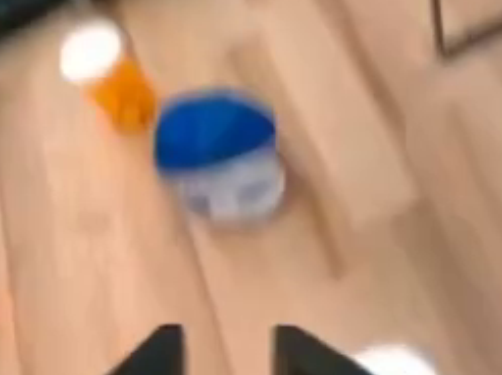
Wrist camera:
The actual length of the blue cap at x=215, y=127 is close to 6 centimetres.
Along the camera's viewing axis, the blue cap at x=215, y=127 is 34 centimetres out.
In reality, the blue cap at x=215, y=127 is 4 centimetres wide.
